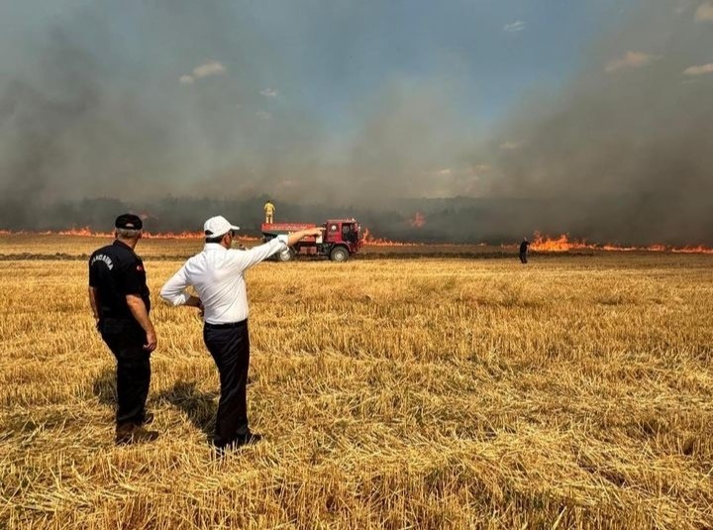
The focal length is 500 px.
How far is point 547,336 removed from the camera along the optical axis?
31.0 ft

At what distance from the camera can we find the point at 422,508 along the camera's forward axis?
3.74 m

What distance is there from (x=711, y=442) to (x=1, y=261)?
40.5 metres

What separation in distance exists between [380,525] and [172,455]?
2.18m

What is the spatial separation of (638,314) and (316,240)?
23.2 meters

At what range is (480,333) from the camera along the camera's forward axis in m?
9.89

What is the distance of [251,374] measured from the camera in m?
7.39

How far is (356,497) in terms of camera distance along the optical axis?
3.93m

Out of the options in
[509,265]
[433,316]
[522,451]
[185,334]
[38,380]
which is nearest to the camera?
[522,451]

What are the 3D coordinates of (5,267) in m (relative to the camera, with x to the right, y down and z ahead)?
(-19.02, 0.16, 27.12)

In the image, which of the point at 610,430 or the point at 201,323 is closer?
the point at 610,430

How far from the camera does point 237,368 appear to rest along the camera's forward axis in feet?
15.3

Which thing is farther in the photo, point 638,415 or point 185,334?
point 185,334

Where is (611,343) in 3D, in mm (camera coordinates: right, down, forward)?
(4605, 1413, 9039)

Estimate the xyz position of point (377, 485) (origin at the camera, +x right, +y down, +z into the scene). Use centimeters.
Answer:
(17, 180, 407)

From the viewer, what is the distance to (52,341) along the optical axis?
9492 millimetres

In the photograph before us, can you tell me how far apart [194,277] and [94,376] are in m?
3.86

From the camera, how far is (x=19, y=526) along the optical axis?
3.54 meters

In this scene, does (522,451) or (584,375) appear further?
(584,375)

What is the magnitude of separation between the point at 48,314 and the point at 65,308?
1.21 metres

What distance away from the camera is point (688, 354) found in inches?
335

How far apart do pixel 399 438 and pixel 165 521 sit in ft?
7.70

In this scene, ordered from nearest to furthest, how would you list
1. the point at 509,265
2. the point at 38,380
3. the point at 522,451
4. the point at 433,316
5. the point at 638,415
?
the point at 522,451 → the point at 638,415 → the point at 38,380 → the point at 433,316 → the point at 509,265
